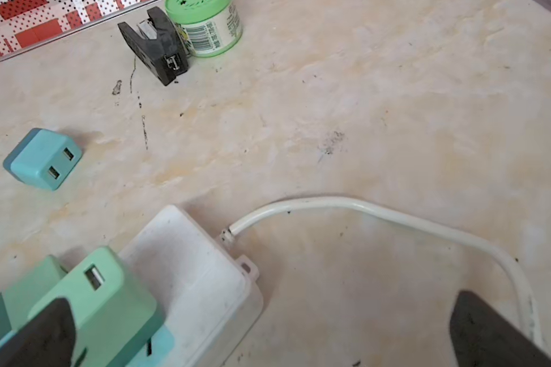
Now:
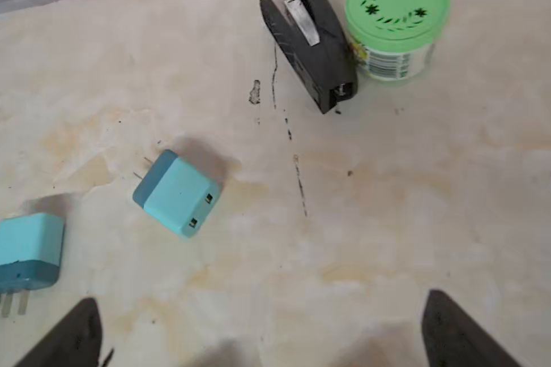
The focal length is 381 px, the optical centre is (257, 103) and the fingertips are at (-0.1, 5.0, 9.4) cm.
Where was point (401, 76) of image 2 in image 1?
[216, 46]
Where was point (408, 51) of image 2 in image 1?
[208, 20]
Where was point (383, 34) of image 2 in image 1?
[189, 12]
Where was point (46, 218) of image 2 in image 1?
out of view
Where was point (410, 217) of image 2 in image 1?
[221, 127]
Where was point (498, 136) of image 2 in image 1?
[282, 65]
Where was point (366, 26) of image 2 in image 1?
[178, 11]
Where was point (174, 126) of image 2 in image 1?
[51, 125]
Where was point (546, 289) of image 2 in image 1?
[309, 138]
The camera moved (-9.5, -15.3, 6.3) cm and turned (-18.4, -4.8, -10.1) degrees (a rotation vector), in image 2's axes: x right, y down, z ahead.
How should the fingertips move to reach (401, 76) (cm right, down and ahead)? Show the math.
In image 1: (216, 46)
Lens distortion: small
Corrected for the turn = (216, 46) rotated by (18.4, 4.8, 10.1) degrees = (269, -94)
Disparity in y = -94 − 76 = -170 px
Pixels from centre = -94 − 103 = -197 px
Depth = (focal length × move down − pixels from centre × move ahead) ÷ disparity = (381 × (-15.3) − (-197) × 6.3) ÷ (-170) = (-5829.3 − (-1241.1)) ÷ (-170) = -4588.2 ÷ (-170) = 27.0 cm
Right of the camera = (x − centre x) × depth ÷ focal length = (401 − 257) × 27.0 ÷ 381 = 10.2 cm
Down from the camera = (y − centre y) × depth ÷ focal length = (76 − 103) × 27.0 ÷ 381 = -1.9 cm
From the fingertips = (right, down, depth) − fingertips = (10.2, -1.9, 27.0) − (-0.1, 5.0, 9.4) = (10.3, -6.9, 17.6) cm
Between the fingers? no
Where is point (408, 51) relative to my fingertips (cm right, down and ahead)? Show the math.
In image 1: (208, 20)
Lens distortion: small
Corrected for the turn = (208, 20) rotated by (18.4, 4.8, 10.1) degrees = (265, -127)
Disparity in y = -127 − 51 = -178 px
Pixels from centre = -127 − 103 = -230 px
Depth = (focal length × move down − pixels from centre × move ahead) ÷ disparity = (381 × (-15.3) − (-230) × 6.3) ÷ (-178) = (-5829.3 − (-1449)) ÷ (-178) = -4380.3 ÷ (-178) = 24.6 cm
Right of the camera ≈ 9.7 cm
Down from the camera ≈ -3.2 cm
From the fingertips = (right, down, depth) − fingertips = (9.7, -3.2, 24.6) − (-0.1, 5.0, 9.4) = (9.8, -8.2, 15.2) cm
Between the fingers? no
